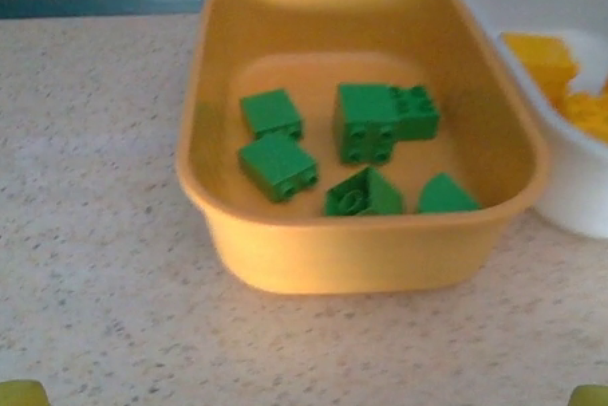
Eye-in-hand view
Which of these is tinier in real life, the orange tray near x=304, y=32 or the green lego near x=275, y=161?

the green lego

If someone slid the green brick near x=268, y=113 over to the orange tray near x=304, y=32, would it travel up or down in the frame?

up

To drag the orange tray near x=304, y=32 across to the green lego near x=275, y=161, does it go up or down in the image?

down

